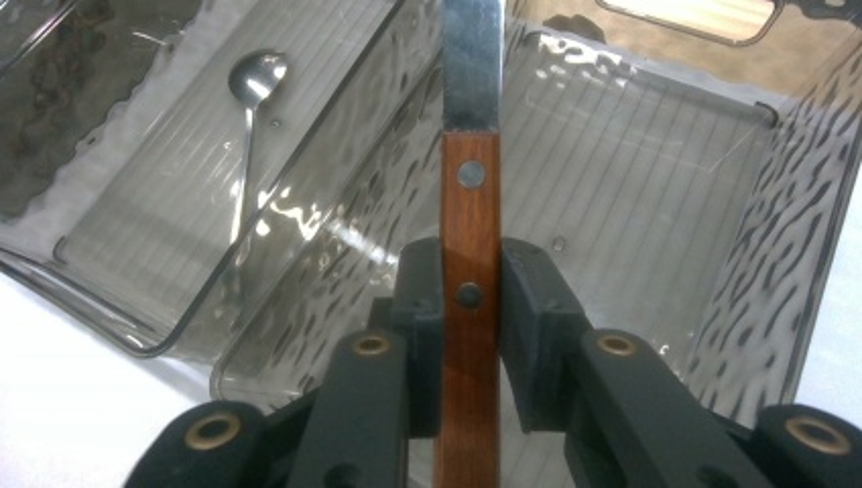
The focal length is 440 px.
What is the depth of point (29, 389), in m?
0.22
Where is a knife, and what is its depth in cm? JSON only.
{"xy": [470, 218], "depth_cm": 8.2}
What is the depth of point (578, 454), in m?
0.07
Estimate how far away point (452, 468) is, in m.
0.09
